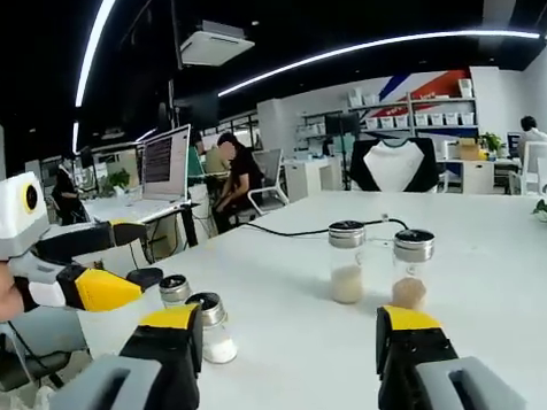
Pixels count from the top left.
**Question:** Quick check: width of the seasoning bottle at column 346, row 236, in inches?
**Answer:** 1.8 in

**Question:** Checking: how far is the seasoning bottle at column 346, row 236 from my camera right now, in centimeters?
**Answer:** 32.2 cm

